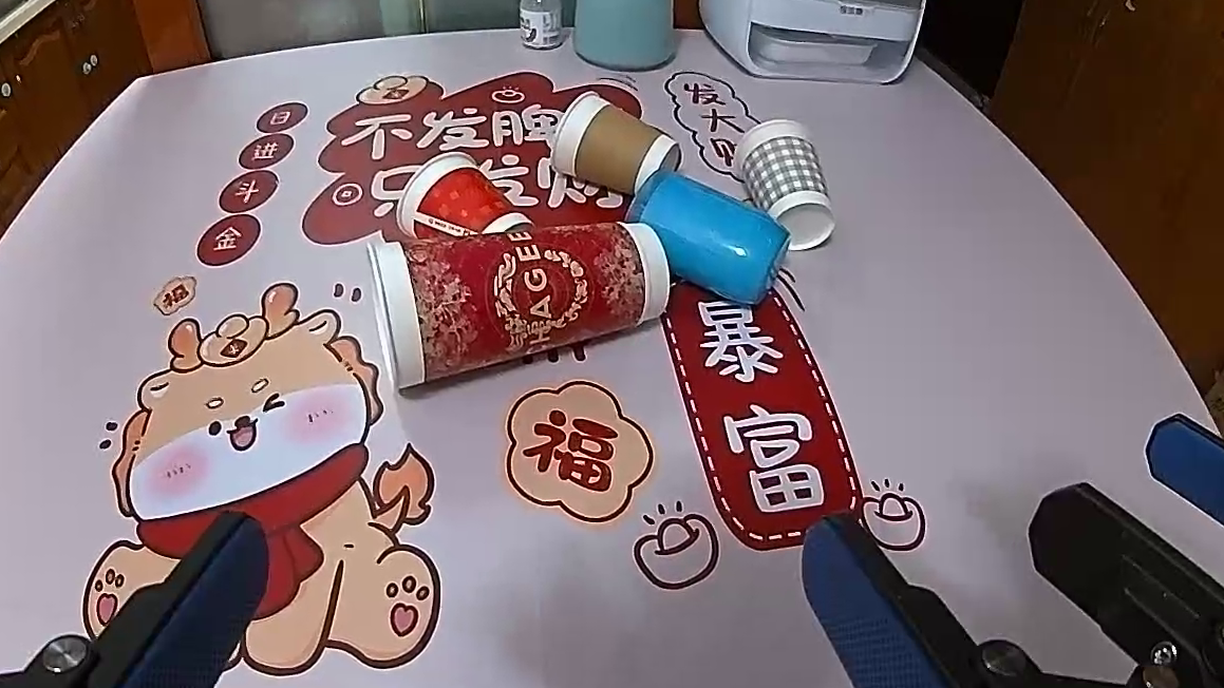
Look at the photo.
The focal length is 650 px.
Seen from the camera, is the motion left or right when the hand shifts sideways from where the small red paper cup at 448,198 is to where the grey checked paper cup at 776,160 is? right
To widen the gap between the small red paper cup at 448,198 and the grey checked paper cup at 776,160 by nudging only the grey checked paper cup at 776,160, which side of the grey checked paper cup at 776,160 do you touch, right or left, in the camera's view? left
